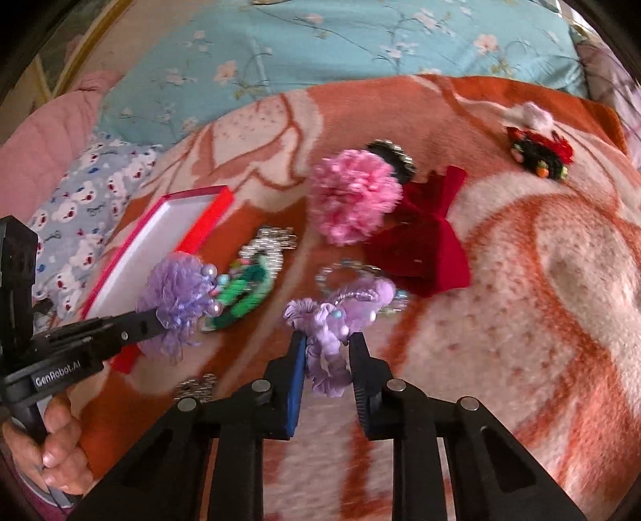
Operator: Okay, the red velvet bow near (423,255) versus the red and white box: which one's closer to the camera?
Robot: The red velvet bow.
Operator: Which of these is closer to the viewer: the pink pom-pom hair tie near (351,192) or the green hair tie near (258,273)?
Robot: The pink pom-pom hair tie.
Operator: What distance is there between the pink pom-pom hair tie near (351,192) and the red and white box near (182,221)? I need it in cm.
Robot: 30.3 cm.
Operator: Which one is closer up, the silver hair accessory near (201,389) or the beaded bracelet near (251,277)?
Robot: The silver hair accessory.
